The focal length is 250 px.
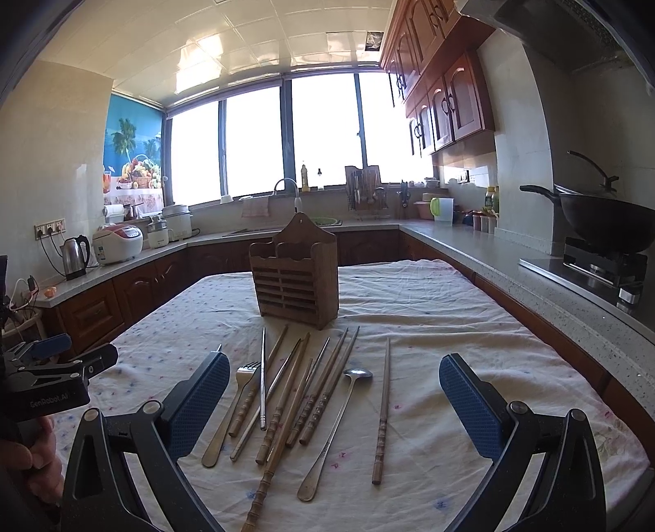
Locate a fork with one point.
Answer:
[233,403]

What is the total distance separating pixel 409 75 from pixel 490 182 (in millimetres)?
849

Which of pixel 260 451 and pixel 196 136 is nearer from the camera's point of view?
pixel 260 451

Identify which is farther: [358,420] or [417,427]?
[358,420]

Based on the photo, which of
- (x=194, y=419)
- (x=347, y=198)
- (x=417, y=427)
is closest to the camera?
(x=194, y=419)

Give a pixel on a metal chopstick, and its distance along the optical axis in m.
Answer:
(262, 377), 0.280 m

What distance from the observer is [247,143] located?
79.35 inches

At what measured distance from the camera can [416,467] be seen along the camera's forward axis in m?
0.15

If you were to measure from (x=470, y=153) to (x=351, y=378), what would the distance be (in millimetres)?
1551

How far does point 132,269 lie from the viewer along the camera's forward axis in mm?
1020

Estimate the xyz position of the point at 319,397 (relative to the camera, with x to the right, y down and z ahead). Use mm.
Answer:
(-15, 126, 252)

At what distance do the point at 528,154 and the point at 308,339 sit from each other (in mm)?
894

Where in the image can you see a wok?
(606, 221)

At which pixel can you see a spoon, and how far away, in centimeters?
[334,426], 21.1 centimeters

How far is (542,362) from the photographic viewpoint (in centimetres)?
23.6

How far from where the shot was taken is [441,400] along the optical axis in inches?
8.77

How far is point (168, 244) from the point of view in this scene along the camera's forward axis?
5.189 feet

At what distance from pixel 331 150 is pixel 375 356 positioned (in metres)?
2.10

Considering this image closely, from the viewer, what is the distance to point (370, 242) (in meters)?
1.49

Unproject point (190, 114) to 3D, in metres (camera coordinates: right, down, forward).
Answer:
(-1.486, -1.732, 1.887)

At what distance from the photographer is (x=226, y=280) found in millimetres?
722

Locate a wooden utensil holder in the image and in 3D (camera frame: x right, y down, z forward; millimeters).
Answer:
(296,278), at (-58, -3, 401)
